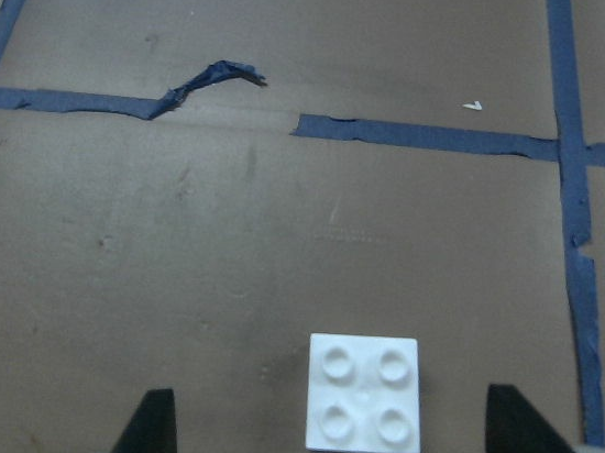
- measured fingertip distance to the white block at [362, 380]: 17 mm
